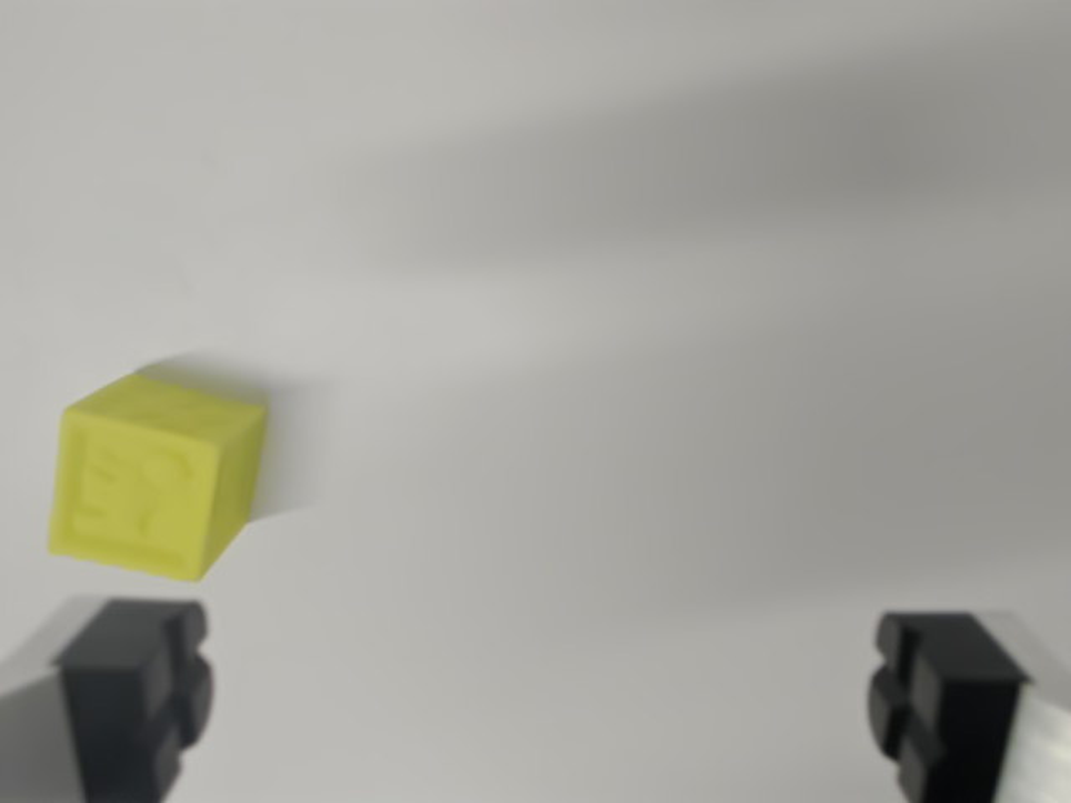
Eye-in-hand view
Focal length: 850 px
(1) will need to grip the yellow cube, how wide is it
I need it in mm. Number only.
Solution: 72
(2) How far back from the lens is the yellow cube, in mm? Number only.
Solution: 298
